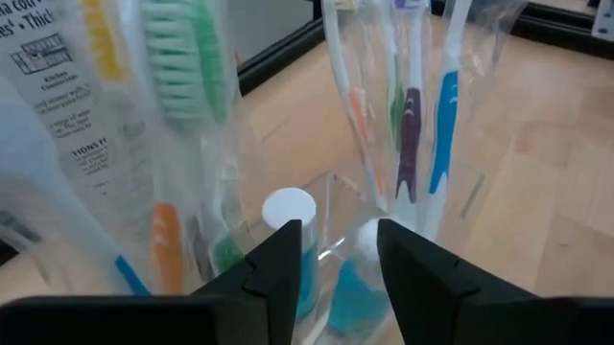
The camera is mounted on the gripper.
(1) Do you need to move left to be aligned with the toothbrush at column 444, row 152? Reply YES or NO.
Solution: NO
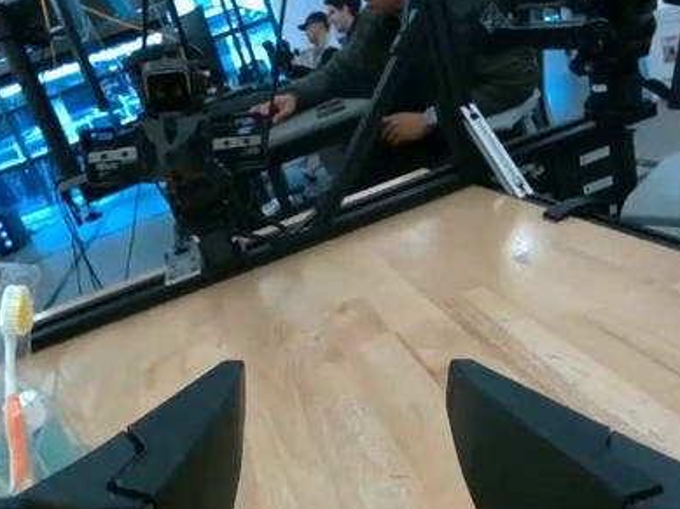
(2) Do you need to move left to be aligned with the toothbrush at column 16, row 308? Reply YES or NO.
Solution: YES
